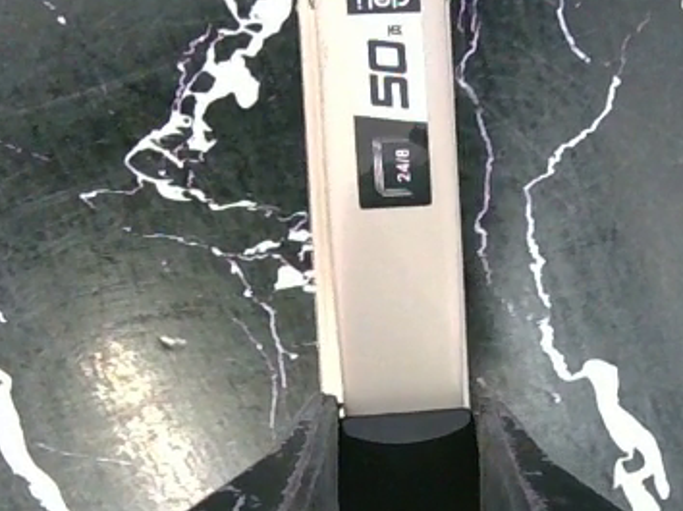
1. Find the distance between pixel (406, 10) and the stapler at (388, 236). Report lengths in cm. Return JSON.
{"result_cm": 4.0}
2. what depth is pixel (508, 378) at
Report lengths in cm. Return JSON.
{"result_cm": 18.5}
3. Check which of pixel (487, 147) and the stapler at (388, 236) is farther from the camera. Return JSON.
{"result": "pixel (487, 147)"}
4. Which is nearer in depth, pixel (450, 353) or pixel (280, 278)? Return JSON.
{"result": "pixel (450, 353)"}
5. How far away does pixel (388, 174) sit from the point where this was shot? Report lengths in cm. Return JSON.
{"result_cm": 14.0}
6. I'm trying to figure out if pixel (406, 10) or pixel (276, 375) is closer to the camera. Which? Return JSON.
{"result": "pixel (406, 10)"}
7. what is distance between pixel (508, 378) and pixel (276, 375)
Report lengths in cm. Return JSON.
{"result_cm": 5.8}
8. What is the true 3D distance from pixel (450, 353) to pixel (388, 174)? Report lengths in cm. Return JSON.
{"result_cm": 3.6}
